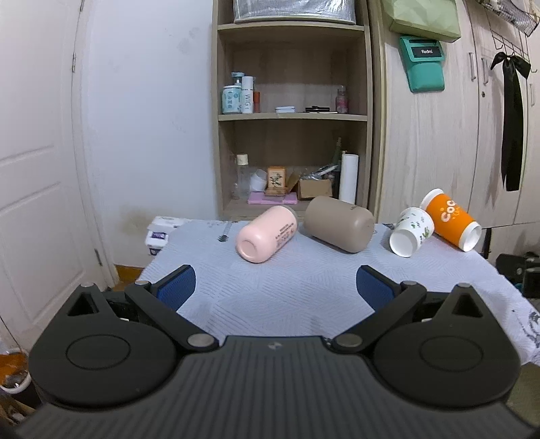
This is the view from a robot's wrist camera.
Operator: To grasp the pink cup at [267, 233], what opening width is needed?
Robot: 0.058 m
